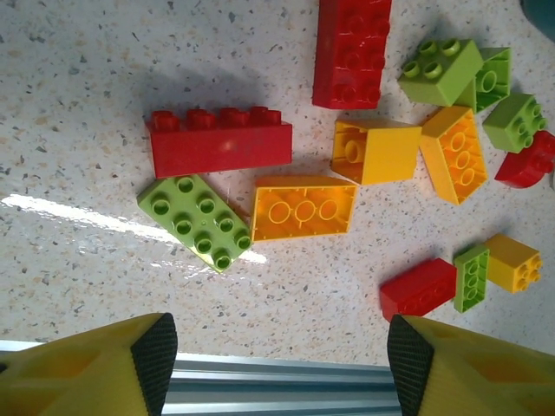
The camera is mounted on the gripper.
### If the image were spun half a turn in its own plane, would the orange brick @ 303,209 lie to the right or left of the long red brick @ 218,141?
left

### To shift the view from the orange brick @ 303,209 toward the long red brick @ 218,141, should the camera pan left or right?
left

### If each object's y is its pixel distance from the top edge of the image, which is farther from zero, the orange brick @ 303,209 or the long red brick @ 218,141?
the orange brick

